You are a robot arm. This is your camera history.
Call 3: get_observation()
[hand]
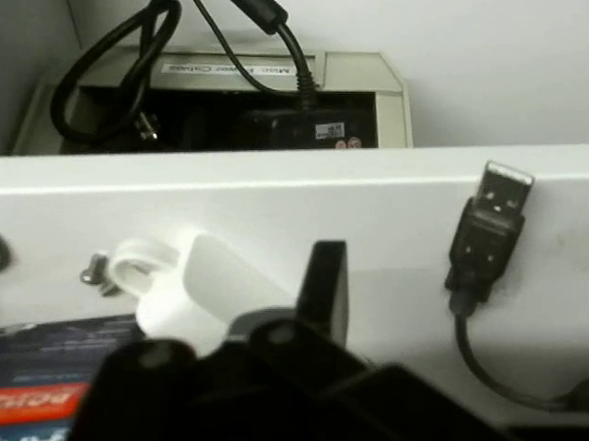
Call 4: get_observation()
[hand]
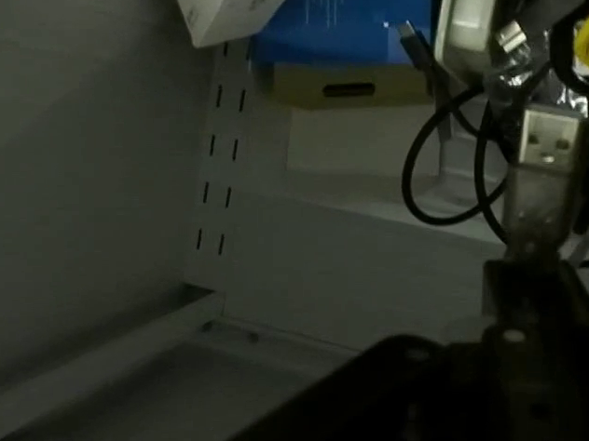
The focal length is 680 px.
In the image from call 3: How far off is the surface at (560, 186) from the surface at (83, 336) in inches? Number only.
5.5
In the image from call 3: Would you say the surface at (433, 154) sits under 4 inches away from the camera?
no
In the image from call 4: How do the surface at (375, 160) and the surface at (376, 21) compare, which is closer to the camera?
surface at (376, 21)
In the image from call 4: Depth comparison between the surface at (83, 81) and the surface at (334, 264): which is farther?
surface at (334, 264)
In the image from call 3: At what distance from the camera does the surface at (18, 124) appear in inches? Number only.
16.5
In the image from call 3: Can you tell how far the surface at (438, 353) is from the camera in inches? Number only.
8.2
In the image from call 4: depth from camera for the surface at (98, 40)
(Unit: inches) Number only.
17.1
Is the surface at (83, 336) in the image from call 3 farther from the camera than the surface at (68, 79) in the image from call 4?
no
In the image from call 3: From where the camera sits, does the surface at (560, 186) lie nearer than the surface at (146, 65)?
yes
